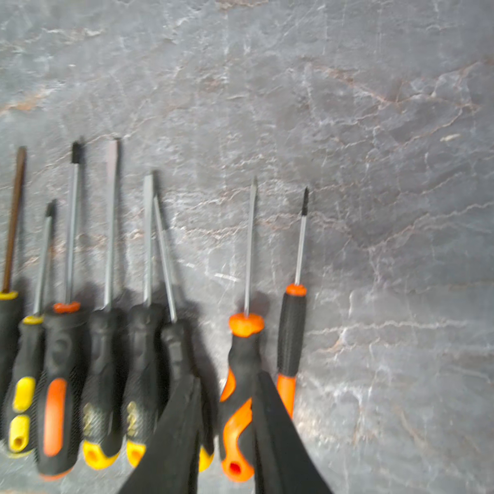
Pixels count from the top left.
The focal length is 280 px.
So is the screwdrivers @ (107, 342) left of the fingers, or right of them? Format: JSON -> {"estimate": "left"}
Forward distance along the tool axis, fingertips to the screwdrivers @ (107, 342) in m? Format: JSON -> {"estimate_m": 0.060}
